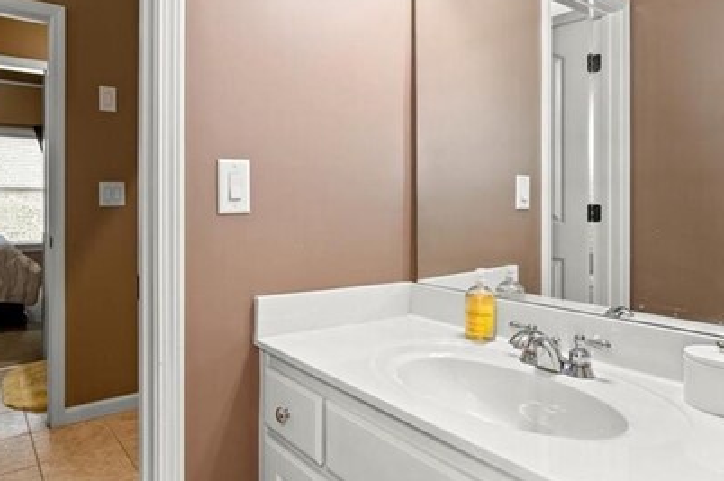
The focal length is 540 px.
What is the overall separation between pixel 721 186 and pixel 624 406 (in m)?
0.45

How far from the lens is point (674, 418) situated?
3.20 feet

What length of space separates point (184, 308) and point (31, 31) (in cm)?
369

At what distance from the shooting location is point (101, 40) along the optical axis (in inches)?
107

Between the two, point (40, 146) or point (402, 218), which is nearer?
point (402, 218)

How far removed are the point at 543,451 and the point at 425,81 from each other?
1089 mm

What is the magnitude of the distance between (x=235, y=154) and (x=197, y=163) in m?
0.10

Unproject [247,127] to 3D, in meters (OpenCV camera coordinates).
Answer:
(-0.28, -0.28, 1.28)

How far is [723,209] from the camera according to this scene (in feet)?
3.63

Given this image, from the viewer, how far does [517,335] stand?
128 cm

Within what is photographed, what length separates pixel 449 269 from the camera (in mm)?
1589

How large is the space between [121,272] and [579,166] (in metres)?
2.46

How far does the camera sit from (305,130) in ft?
4.54

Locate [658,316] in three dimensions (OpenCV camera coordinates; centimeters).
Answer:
(58, 14, 120)

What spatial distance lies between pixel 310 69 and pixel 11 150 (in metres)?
6.60

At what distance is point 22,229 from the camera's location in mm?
6505

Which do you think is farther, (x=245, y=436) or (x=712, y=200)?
(x=245, y=436)

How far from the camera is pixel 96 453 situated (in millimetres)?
2451

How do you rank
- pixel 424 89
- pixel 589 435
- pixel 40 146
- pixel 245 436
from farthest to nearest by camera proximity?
pixel 40 146 → pixel 424 89 → pixel 245 436 → pixel 589 435

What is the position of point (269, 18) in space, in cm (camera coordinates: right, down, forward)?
(-23, -56, 130)

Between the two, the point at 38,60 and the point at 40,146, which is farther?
the point at 40,146

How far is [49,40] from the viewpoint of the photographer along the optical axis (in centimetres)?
257

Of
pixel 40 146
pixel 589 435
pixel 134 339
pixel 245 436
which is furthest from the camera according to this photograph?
pixel 40 146
